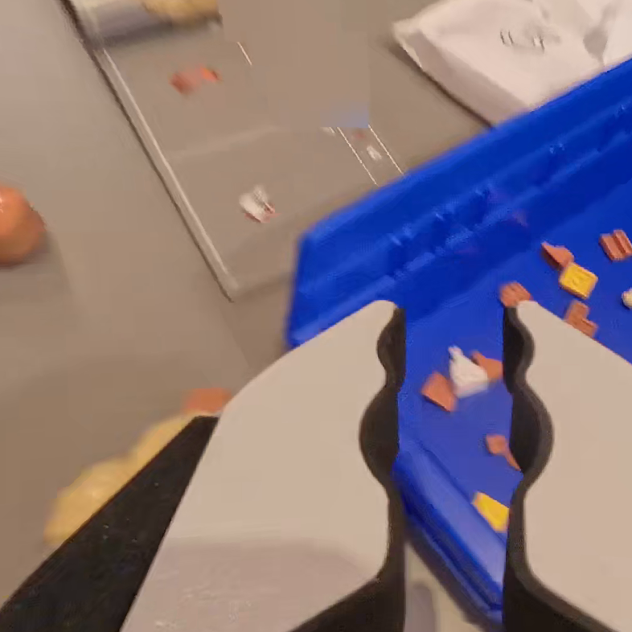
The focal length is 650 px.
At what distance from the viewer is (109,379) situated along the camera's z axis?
325mm

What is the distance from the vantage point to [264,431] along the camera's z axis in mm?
94

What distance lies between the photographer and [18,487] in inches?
11.83

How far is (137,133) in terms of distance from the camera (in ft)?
1.30

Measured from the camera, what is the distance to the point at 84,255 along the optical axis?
0.36m

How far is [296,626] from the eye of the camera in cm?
6.6

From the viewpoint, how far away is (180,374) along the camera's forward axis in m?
0.33

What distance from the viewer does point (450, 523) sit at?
0.765 ft

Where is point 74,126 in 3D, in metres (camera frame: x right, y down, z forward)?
(-0.124, -0.100, 0.402)

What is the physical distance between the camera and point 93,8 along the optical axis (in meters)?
0.41
